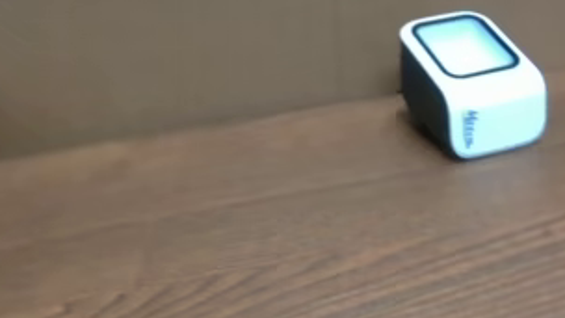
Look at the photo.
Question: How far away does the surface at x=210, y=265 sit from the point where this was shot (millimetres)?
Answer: about 412 mm

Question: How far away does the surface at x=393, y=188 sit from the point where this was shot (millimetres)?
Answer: about 476 mm

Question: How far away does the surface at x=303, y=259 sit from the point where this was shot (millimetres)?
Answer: about 406 mm

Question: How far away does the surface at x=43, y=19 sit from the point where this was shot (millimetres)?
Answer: about 566 mm

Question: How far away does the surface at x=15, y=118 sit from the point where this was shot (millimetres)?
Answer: about 599 mm

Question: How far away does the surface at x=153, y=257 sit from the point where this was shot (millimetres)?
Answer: about 426 mm

